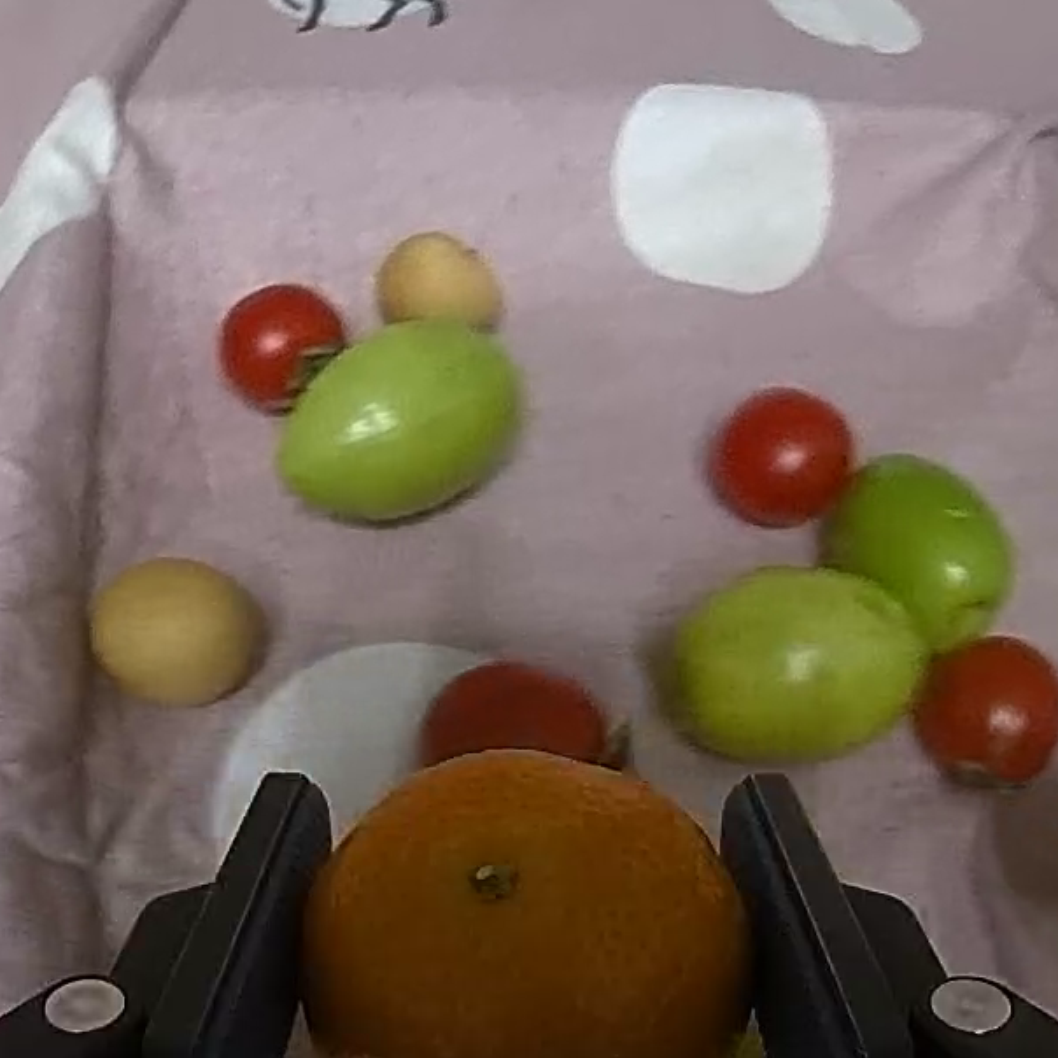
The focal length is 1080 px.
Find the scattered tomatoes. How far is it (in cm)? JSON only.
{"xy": [780, 456], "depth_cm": 21.6}
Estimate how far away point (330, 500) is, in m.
0.200
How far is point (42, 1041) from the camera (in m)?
0.070
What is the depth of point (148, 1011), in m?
0.077
